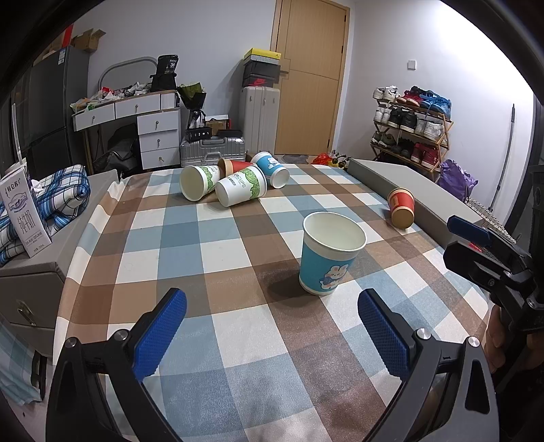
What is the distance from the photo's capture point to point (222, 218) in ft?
1.156

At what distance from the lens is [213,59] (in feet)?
4.562

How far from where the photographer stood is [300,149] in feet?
7.429

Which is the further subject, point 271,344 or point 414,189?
point 414,189

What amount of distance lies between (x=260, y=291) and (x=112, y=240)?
10.06 inches

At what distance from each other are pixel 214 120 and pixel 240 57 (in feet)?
2.511

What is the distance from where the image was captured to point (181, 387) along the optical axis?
0.132 m

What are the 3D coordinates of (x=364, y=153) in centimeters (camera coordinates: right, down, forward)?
(97.7, -84.5, 196.5)

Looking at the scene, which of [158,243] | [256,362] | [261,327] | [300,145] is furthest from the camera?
[300,145]

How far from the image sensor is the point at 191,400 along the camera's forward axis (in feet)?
0.410

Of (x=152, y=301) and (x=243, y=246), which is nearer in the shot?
(x=152, y=301)

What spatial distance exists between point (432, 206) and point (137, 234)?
0.626 m

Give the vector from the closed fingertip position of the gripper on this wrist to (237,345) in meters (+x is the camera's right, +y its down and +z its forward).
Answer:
(-0.034, 0.073, 0.048)

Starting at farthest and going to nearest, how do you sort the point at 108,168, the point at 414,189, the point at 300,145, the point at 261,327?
1. the point at 300,145
2. the point at 108,168
3. the point at 414,189
4. the point at 261,327

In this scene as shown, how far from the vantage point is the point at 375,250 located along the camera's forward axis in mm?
322

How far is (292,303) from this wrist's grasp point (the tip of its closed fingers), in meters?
0.109

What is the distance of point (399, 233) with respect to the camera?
1.238ft

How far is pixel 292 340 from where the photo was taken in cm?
18.9

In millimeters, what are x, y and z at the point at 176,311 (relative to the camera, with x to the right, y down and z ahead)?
(-49, 40, 94)

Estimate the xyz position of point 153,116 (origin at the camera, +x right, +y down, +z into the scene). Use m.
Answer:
(-0.896, -0.874, 1.206)

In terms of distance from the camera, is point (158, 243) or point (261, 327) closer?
point (261, 327)

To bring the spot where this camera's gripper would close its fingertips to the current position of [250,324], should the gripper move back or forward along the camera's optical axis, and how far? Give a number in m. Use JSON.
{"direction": "forward", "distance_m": 0.069}

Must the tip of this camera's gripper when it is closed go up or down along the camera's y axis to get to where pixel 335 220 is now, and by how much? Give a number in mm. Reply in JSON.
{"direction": "up", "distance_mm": 49}

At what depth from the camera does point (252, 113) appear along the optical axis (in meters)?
1.450

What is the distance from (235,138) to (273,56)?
2.752 ft

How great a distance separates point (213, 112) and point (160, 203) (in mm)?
1789

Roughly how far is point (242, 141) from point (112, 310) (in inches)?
55.65
